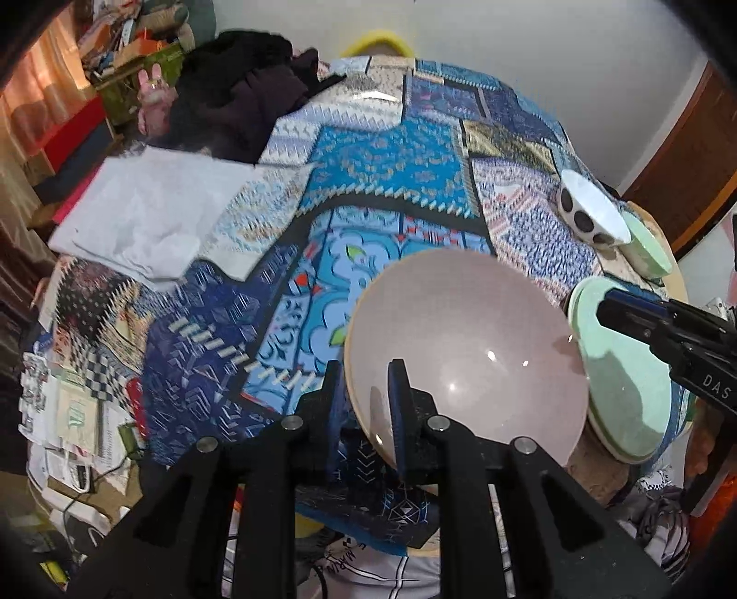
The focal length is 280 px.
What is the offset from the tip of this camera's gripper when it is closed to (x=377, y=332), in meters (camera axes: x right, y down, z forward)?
(0.005, -0.016, 0.017)

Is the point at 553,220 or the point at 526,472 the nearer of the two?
the point at 526,472

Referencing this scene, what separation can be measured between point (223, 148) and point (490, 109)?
0.611 meters

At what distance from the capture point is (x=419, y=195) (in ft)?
0.968

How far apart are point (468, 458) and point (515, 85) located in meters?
1.810

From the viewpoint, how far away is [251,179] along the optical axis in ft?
1.262

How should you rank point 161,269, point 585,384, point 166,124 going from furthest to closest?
1. point 166,124
2. point 161,269
3. point 585,384

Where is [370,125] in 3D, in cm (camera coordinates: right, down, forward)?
(0.3, -32.3, 46.1)

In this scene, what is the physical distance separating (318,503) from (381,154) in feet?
1.221

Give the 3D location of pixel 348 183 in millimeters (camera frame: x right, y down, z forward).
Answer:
(-23, -126, 293)

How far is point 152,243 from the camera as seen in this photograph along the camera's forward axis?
378 mm

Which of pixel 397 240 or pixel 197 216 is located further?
pixel 197 216

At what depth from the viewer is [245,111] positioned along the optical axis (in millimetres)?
397

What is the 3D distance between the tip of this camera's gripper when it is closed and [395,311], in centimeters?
4.2

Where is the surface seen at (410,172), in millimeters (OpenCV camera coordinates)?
(51, -153, 320)

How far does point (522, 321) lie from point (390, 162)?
25.3 centimetres

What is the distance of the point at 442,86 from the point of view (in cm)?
57.5

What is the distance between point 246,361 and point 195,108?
549 mm

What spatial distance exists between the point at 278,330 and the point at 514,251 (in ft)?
0.790

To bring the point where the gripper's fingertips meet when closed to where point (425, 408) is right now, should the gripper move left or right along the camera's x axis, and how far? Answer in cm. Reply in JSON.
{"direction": "right", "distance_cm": 1.9}

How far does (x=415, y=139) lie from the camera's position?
15.03 inches

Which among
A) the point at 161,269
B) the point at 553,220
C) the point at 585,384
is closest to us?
the point at 585,384

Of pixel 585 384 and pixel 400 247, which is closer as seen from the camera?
pixel 585 384

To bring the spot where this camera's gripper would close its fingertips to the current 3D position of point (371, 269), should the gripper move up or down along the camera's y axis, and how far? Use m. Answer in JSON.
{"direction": "up", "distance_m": 0.058}

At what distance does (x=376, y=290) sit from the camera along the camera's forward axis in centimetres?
15.6

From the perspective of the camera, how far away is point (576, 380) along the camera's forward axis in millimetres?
141

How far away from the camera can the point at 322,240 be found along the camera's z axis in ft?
0.816
